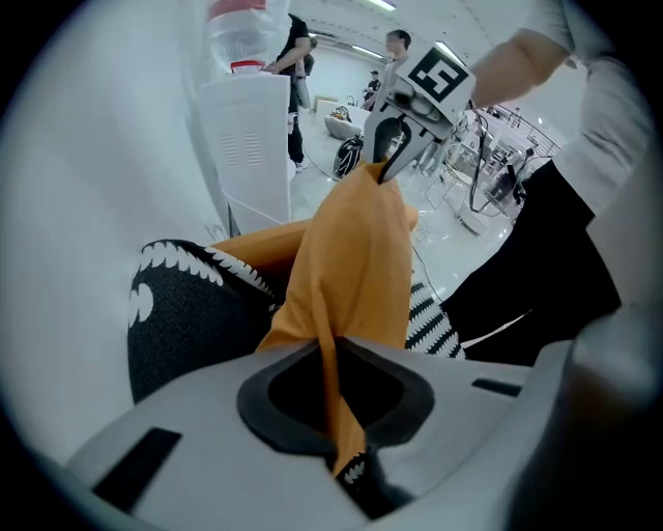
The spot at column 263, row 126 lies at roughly 41.4 centimeters from the camera.
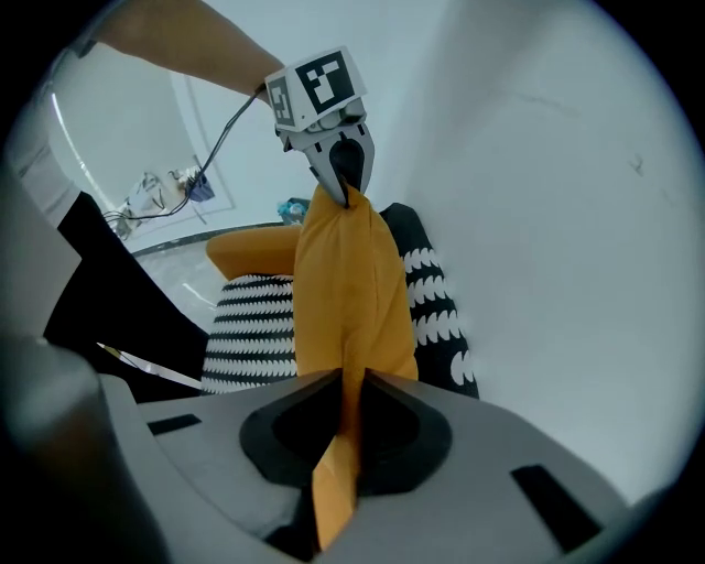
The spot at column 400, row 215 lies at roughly 38.8 centimeters from the camera.
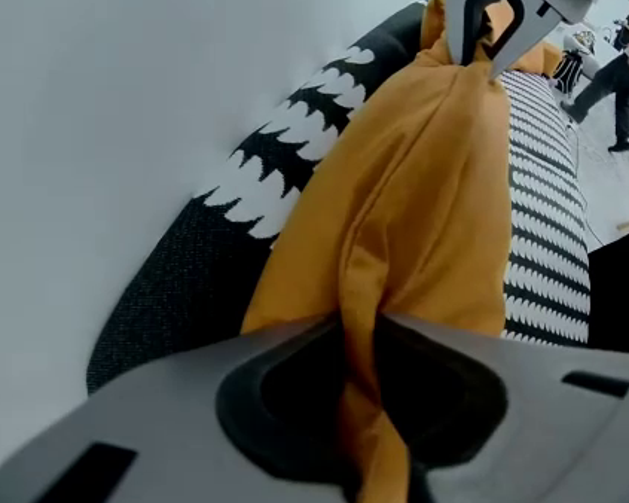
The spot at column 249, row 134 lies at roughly 16.5 centimeters from the camera.
